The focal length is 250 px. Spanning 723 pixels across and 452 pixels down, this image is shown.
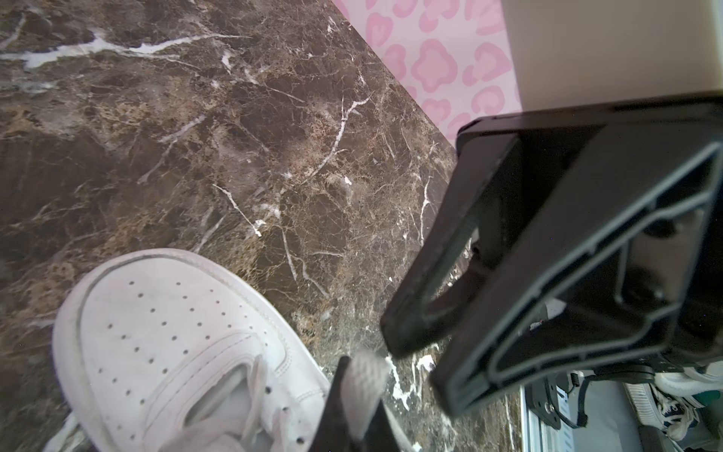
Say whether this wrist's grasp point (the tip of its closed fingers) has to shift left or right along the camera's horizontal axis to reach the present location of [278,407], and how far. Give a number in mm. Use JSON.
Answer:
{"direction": "left", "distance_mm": 34}

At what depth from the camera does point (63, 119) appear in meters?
0.169

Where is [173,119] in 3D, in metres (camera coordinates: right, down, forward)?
(-0.149, -0.083, 0.211)

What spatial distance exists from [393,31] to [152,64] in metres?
0.438

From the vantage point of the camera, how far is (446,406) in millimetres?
60

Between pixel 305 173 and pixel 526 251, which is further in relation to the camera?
pixel 305 173

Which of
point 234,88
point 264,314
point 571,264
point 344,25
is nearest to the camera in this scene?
point 571,264

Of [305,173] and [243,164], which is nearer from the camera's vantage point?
[243,164]

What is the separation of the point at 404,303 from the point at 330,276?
0.564 feet

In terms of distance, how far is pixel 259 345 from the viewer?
13.2 centimetres

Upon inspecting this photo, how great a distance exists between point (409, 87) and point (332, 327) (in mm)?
506

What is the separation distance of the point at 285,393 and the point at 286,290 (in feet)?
0.308

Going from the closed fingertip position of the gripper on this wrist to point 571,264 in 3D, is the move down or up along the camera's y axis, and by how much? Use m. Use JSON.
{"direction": "up", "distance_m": 0.042}

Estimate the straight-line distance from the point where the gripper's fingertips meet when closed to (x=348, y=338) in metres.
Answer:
0.145

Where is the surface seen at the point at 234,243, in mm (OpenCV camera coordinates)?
(-94, 14, 204)

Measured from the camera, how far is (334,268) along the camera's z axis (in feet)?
0.820

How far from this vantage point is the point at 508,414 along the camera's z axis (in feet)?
1.055

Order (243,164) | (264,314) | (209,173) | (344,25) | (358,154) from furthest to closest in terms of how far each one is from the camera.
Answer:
(344,25) → (358,154) → (243,164) → (209,173) → (264,314)

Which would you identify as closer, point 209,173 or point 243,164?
point 209,173

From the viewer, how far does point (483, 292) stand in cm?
6.3

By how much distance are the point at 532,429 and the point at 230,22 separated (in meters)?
0.610

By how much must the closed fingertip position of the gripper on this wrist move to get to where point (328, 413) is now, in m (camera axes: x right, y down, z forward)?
(-0.005, -0.005, -0.027)

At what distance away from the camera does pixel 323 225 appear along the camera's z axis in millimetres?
261

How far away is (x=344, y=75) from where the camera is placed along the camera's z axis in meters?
0.384

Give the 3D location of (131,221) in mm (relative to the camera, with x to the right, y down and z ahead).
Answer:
(-148, -2, 170)

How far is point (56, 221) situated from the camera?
150 mm
